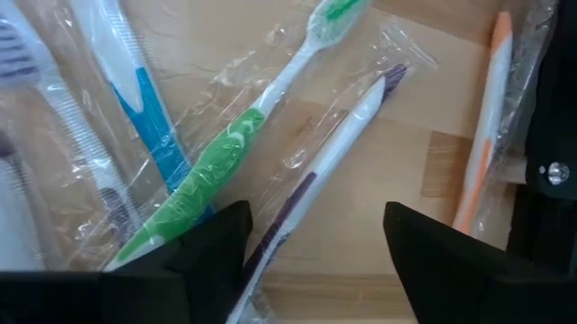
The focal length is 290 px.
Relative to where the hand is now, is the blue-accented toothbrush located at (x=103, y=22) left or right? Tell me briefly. Horizontally, the blue-accented toothbrush located at (x=103, y=22) is offset from the gripper to the left.
